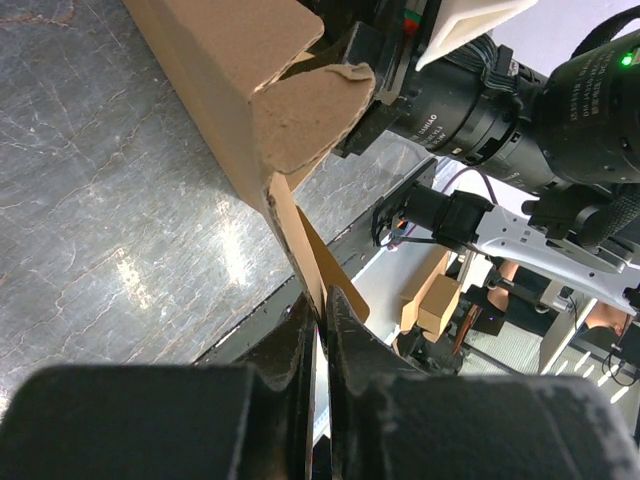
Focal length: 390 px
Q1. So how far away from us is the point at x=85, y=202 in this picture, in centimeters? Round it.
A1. around 22 centimeters

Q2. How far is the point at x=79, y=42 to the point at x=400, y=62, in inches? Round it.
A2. around 6 inches

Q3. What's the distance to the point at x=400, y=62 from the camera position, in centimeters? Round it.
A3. around 15 centimeters

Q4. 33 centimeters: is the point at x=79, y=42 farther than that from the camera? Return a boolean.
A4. false

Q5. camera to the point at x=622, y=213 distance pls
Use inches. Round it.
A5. around 8 inches

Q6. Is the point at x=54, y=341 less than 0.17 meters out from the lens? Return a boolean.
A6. false

